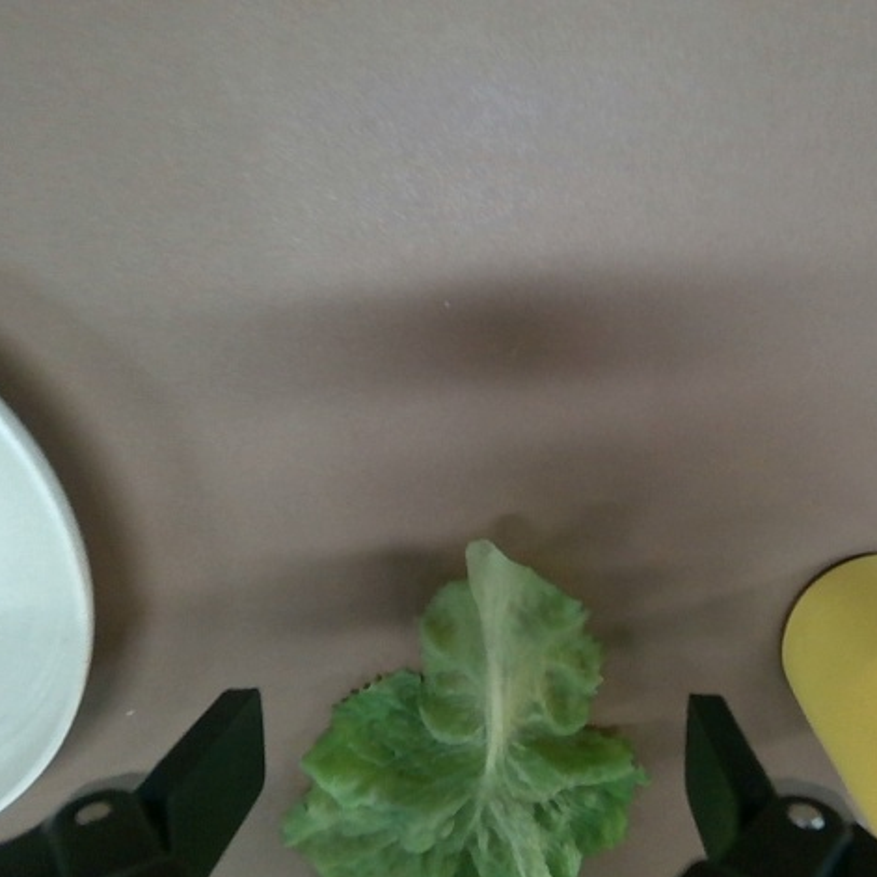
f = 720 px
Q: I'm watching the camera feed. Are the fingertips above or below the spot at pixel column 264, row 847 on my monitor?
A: Above.
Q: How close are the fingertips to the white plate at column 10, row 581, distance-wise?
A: Around 16.8 cm.
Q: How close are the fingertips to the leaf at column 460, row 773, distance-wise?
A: Around 9.5 cm.
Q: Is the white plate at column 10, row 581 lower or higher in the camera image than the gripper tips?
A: Higher.
